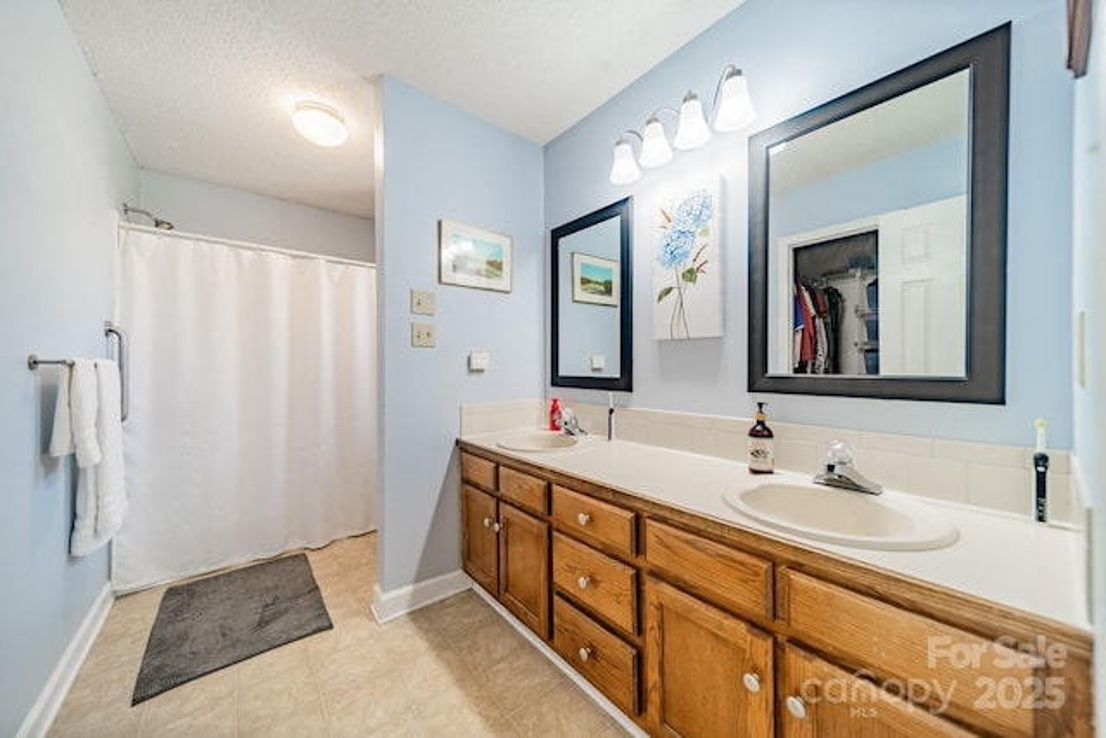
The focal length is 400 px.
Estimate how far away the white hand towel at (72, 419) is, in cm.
132.8
